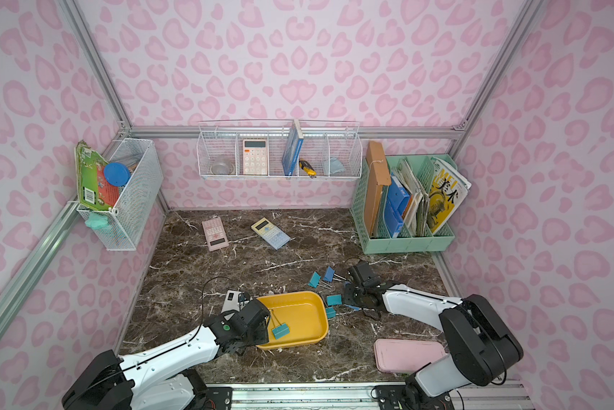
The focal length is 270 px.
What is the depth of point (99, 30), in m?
0.750
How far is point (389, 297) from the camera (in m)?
0.637
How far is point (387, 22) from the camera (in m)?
0.753
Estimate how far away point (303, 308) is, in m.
0.925
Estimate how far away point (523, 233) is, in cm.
77.4
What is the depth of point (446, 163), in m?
1.011
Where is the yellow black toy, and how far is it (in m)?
(304, 165), 0.976 m
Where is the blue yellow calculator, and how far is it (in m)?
(275, 236), 1.110 m
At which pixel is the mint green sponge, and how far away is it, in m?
(95, 219), 0.645 m
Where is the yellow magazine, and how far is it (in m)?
(450, 187), 0.988 m
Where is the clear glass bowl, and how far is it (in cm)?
(219, 169), 98.4 cm
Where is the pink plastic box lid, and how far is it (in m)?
(392, 355), 0.802 m
